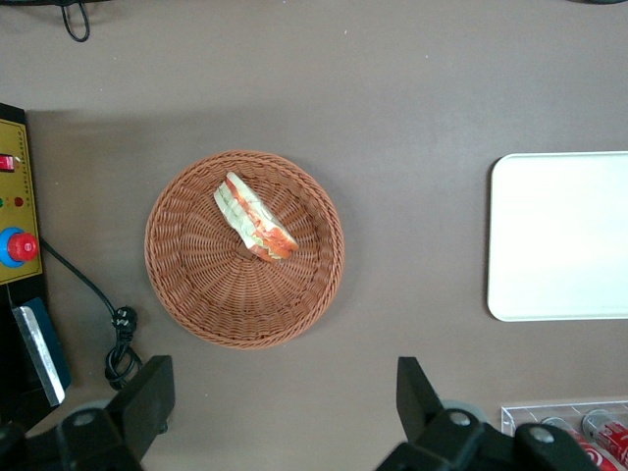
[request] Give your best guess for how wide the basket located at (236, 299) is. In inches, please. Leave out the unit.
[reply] 11.5
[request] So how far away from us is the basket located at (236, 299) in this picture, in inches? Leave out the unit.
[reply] 23.7
